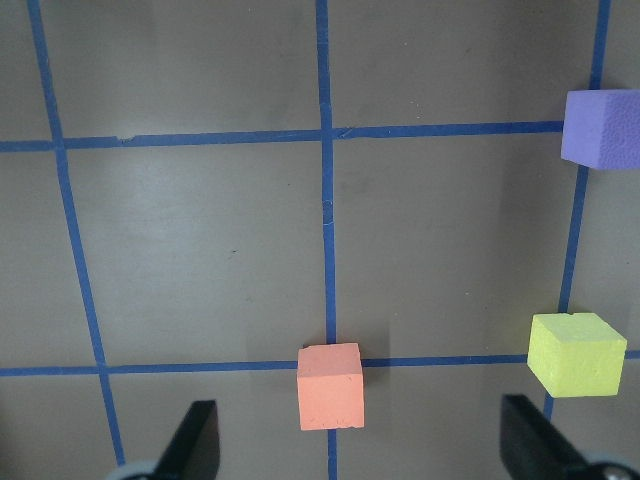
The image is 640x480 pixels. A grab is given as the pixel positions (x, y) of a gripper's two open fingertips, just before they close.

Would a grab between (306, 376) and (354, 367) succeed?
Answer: No

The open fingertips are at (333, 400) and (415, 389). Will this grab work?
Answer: No

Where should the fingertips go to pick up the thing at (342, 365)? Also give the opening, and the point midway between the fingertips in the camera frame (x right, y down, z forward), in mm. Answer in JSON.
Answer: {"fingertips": [[289, 386], [372, 380]], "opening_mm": 83, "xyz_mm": [9, 144, 467]}

